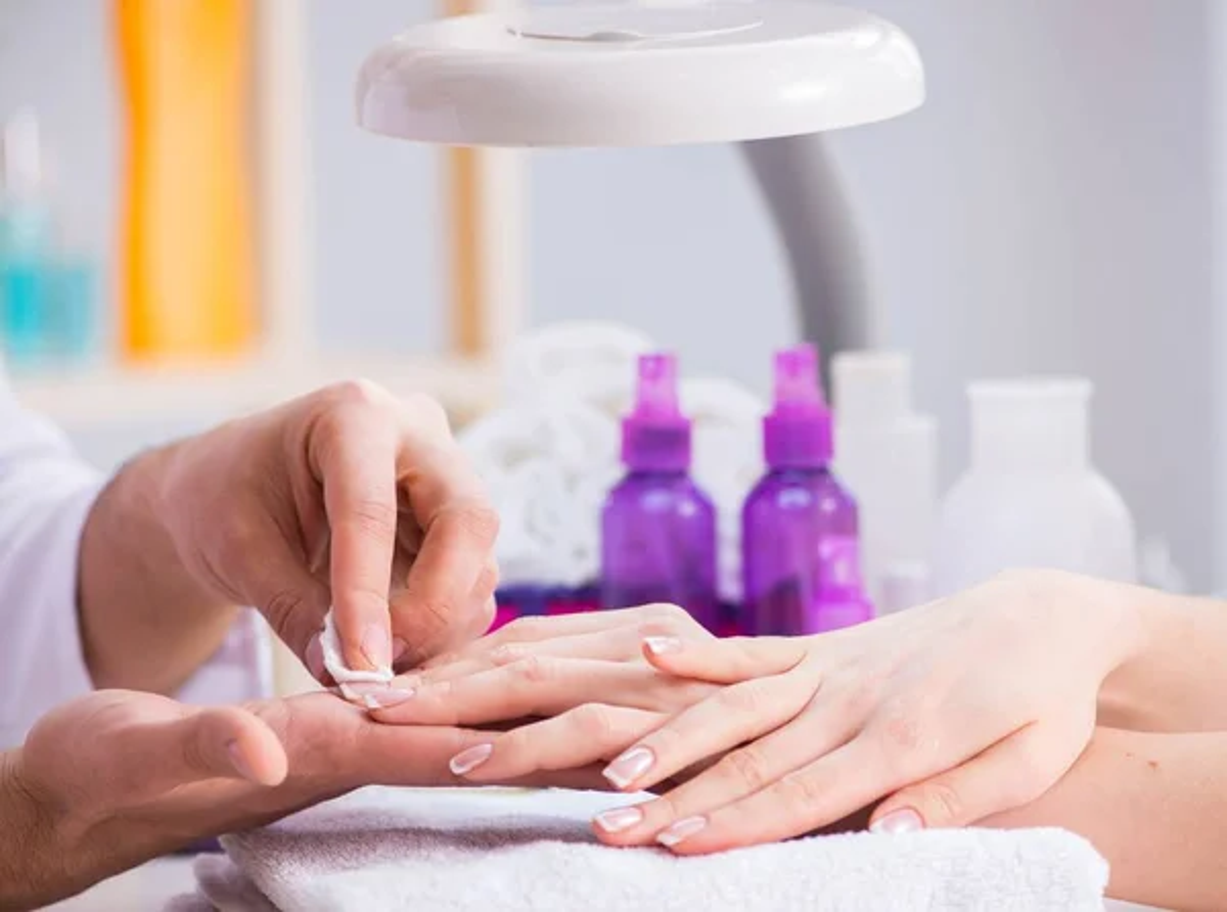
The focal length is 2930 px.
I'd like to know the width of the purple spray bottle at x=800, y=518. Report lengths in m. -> 0.05
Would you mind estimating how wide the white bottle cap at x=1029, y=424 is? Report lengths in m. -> 0.05
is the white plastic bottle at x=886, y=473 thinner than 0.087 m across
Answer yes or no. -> Yes
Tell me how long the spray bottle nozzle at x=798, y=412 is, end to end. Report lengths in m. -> 0.05
